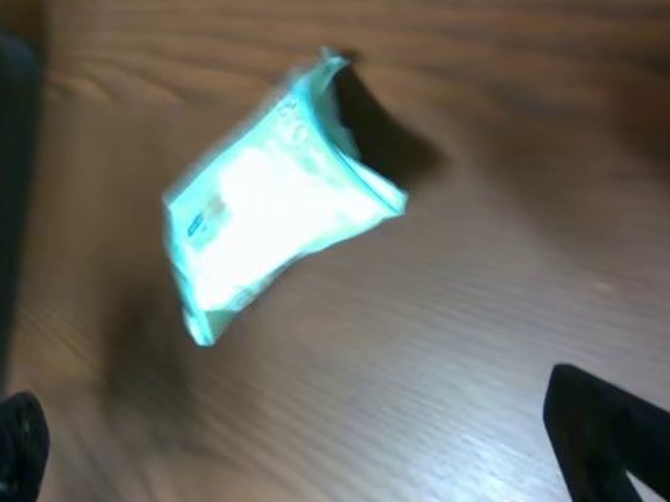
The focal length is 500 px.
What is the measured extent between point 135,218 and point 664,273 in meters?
0.26

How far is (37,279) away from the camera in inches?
14.01

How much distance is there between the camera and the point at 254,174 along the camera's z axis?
20.3cm

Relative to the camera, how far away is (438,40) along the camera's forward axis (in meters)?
0.20

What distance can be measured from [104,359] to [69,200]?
0.379ft

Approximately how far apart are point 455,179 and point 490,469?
10.7 cm

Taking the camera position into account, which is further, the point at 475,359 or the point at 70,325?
the point at 70,325

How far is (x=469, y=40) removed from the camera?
7.49 inches

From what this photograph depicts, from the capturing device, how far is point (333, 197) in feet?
0.60

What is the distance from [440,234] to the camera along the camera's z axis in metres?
0.20

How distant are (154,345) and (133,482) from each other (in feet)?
0.29

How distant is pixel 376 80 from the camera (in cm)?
21.0

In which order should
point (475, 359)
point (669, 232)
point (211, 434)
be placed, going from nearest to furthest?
point (669, 232), point (475, 359), point (211, 434)

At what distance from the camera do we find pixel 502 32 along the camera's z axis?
7.24 inches

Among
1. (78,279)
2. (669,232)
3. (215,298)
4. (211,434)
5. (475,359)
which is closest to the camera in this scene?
(669,232)

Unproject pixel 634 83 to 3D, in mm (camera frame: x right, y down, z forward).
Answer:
(93, -53, 165)

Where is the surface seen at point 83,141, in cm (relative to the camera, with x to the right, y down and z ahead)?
(-17.5, -7.6, 32.4)

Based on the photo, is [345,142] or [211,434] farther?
[211,434]

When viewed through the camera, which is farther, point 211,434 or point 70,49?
point 70,49

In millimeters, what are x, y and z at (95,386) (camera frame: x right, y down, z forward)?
(-160, 91, 316)

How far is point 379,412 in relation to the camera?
210 mm

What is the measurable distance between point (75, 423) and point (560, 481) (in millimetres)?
301

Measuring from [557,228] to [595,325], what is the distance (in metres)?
0.03
